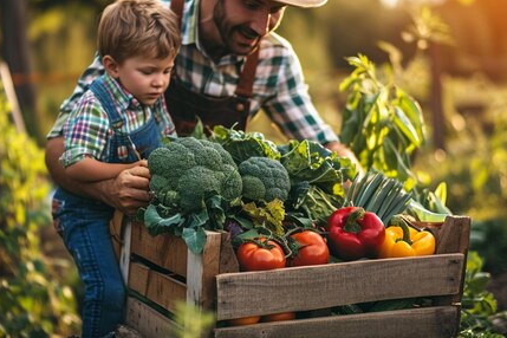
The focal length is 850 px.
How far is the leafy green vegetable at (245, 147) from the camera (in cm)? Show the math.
Endpoints: (211, 139), (278, 150)
True size: about 25.0 cm
Apparent size = sqrt((278 - 211)^2 + (150 - 139)^2) = 68 px
Distance = focal length * true size / apparent size = 850 * 25.0 / 68 = 312.5 cm
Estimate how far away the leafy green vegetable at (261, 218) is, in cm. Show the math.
Endpoints: (242, 209), (284, 209)
True size: about 14.2 cm
Apparent size = 284 - 242 = 42 px
Distance = focal length * true size / apparent size = 850 * 14.2 / 42 = 287.4 cm
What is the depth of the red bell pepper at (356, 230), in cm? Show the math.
Endpoints: (327, 234), (384, 234)
True size: about 19.9 cm
Apparent size = 384 - 327 = 57 px
Distance = focal length * true size / apparent size = 850 * 19.9 / 57 = 296.8 cm
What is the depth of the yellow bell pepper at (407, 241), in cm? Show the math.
Endpoints: (381, 244), (436, 244)
True size: about 19.4 cm
Apparent size = 436 - 381 = 55 px
Distance = focal length * true size / apparent size = 850 * 19.4 / 55 = 299.8 cm
